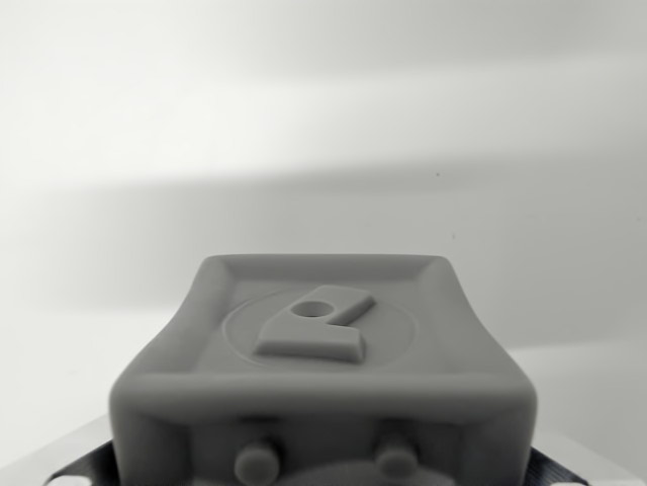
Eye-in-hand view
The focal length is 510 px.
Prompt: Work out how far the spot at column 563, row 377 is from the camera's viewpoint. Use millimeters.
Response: 173 mm

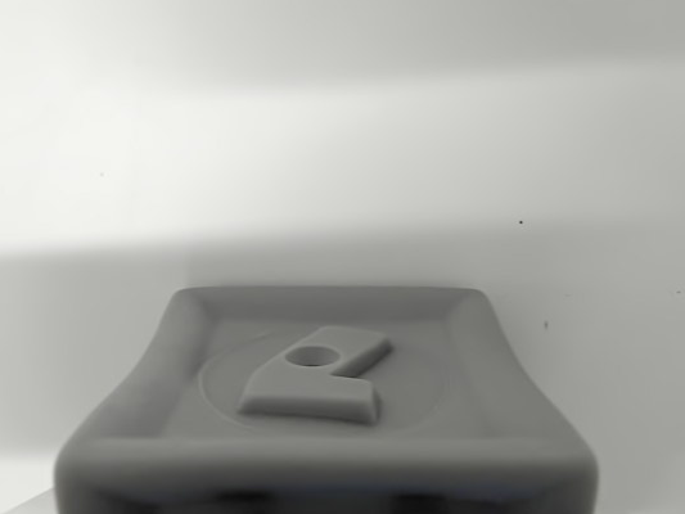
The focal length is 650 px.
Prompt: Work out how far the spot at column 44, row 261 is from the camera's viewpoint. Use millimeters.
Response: 115 mm

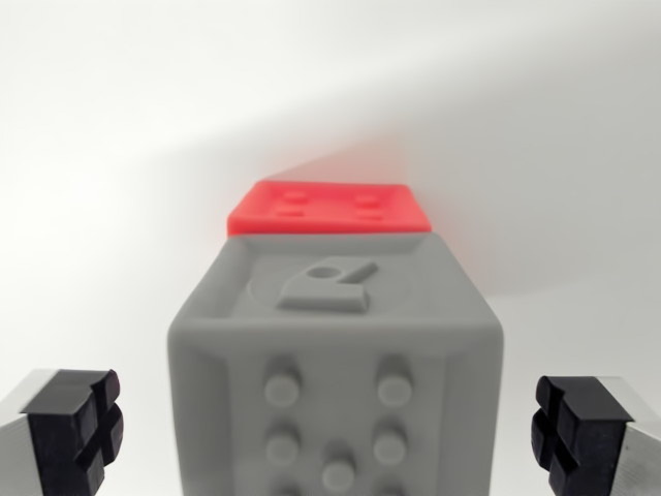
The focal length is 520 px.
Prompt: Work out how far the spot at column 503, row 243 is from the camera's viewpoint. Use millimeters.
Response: 190 mm

